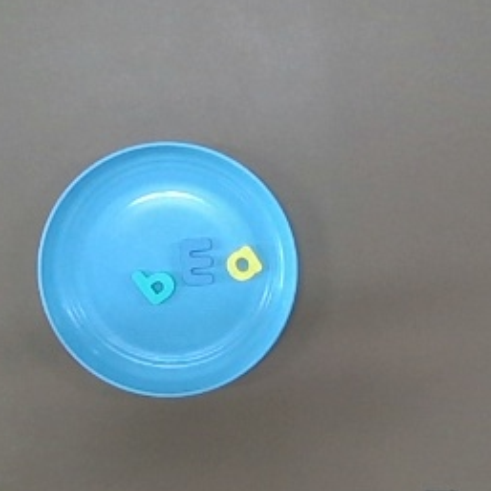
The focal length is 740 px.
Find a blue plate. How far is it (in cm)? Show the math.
Pixel: (169, 264)
Edge pixels: (39, 270), (297, 270)
Span in pixels = 297 - 39 = 258 px
Physical span ≈ 19.6 cm
Distance = focal length * physical span / span in pixels = 740 * 19.6 / 258 = 56.2 cm
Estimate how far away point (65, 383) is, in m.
0.60
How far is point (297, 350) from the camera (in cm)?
60.2
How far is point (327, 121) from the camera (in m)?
0.58
